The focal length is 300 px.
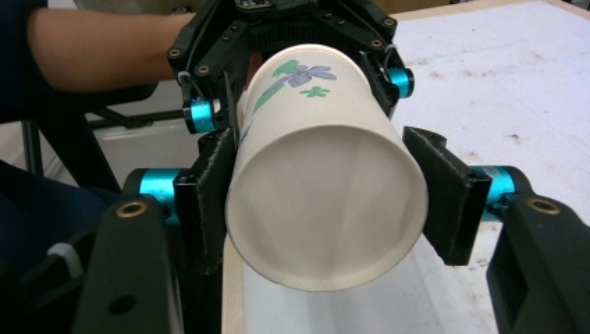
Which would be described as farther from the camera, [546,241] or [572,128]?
[572,128]

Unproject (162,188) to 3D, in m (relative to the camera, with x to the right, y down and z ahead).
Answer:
(-0.033, 0.006, 0.076)

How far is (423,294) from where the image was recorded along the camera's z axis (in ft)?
0.63

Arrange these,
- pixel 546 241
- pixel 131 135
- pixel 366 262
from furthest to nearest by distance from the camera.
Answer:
pixel 131 135 > pixel 366 262 > pixel 546 241

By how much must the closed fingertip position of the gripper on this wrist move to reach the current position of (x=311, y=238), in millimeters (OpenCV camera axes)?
(-5, 12, -34)

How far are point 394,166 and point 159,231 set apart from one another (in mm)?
54

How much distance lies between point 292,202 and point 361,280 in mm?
31

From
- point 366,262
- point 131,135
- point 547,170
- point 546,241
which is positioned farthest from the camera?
point 131,135

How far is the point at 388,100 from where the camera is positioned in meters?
0.14

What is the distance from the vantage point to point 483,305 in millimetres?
182

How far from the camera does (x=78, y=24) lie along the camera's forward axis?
0.28 metres

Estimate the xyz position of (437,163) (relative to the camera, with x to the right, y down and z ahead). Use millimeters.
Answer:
(39, -1, 82)

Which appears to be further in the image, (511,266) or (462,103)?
(462,103)

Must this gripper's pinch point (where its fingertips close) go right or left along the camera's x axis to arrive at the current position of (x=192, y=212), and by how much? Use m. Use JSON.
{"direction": "left", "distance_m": 0.034}

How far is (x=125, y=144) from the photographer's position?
1442mm

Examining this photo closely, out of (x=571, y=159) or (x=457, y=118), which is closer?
(x=571, y=159)

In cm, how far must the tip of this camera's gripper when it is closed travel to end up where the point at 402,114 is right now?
24.5

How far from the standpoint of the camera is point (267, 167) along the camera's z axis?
7.3 cm

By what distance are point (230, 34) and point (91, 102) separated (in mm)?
261

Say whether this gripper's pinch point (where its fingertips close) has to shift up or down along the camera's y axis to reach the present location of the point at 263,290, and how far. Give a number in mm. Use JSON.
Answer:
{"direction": "down", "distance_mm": 77}

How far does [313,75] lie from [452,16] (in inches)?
20.49

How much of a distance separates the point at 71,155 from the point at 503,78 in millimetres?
551

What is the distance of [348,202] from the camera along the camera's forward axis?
76 millimetres

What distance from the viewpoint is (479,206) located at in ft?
0.24

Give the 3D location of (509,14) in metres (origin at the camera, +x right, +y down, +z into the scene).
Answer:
(0.341, -0.241, 0.475)

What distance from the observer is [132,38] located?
0.919ft

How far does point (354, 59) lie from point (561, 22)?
471 millimetres
